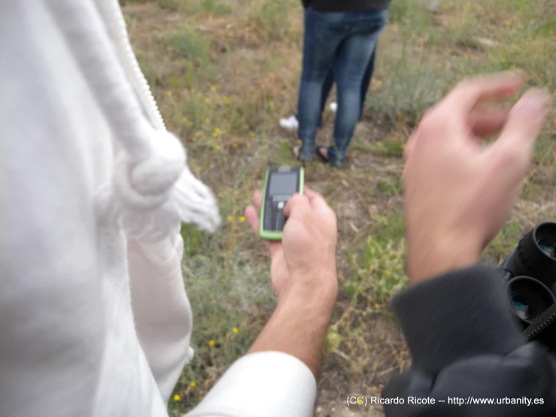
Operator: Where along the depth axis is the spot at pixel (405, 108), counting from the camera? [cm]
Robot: 359.1 cm
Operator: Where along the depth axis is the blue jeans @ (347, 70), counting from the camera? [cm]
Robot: 303.9 cm
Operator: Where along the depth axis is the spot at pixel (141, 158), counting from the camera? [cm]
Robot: 80.9 cm
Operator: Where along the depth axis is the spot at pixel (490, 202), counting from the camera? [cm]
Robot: 110.9 cm
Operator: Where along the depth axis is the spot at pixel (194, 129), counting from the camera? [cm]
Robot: 336.6 cm
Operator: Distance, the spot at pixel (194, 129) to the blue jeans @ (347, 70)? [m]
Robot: 0.984 m
